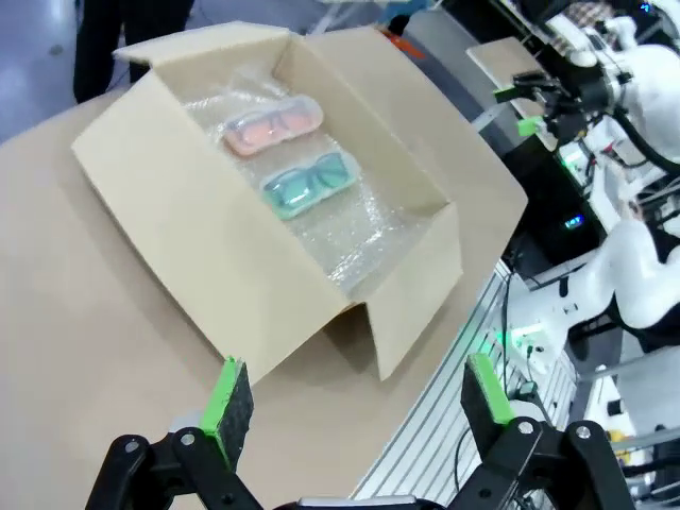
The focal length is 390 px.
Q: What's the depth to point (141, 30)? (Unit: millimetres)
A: 804mm, roughly.
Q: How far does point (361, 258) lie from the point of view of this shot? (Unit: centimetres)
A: 51.0cm.
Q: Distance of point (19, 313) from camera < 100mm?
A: no
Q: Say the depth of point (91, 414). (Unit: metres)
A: Point (91, 414) sits about 0.291m away.
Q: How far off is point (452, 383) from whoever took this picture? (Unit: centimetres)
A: It's about 74.2cm away.
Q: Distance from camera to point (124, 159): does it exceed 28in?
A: no
